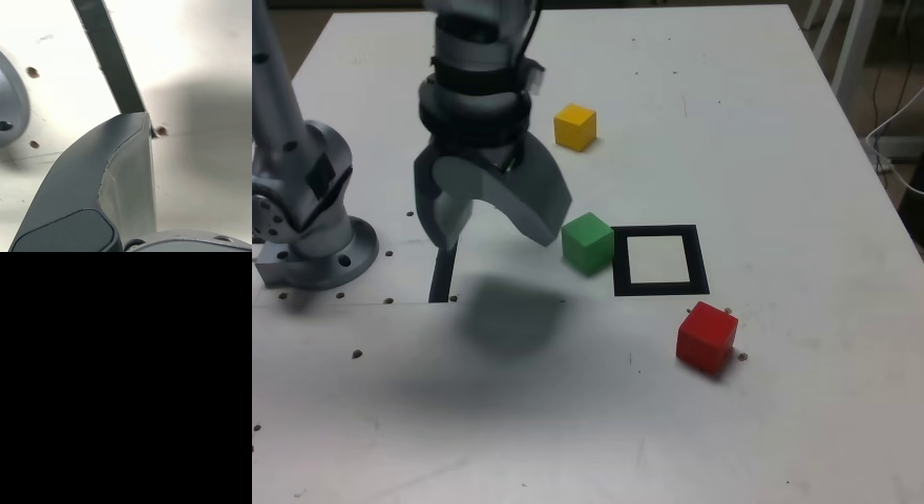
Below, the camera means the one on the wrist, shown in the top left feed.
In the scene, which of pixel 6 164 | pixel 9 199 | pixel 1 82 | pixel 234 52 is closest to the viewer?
pixel 234 52

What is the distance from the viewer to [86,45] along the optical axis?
0.647ft

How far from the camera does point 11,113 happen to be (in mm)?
230

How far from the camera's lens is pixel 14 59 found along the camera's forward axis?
0.712 ft

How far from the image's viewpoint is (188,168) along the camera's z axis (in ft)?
0.767

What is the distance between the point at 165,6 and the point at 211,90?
0.060 m

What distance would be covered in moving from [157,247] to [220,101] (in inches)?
6.01

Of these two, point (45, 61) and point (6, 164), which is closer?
point (45, 61)

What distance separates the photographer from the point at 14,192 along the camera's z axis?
30.9 centimetres

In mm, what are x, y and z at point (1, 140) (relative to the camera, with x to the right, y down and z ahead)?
(-102, 12, 248)

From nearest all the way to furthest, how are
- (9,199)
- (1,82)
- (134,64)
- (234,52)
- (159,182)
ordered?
(234,52), (134,64), (1,82), (159,182), (9,199)

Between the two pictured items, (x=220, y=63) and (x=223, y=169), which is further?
(x=223, y=169)

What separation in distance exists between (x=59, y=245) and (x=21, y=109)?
0.594 ft

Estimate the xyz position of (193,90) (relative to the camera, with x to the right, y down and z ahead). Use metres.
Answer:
(0.046, -0.024, 0.195)

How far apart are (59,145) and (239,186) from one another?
155mm

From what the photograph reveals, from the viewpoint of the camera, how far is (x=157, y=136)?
8.81 inches

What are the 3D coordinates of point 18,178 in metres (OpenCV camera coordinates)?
(-0.107, 0.053, 0.295)

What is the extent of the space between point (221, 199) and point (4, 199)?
227 mm

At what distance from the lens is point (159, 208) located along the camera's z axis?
269mm

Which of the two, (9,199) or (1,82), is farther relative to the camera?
(9,199)

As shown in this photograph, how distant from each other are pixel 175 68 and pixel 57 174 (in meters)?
0.126

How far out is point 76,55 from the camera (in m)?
0.203

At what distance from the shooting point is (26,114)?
23.9cm
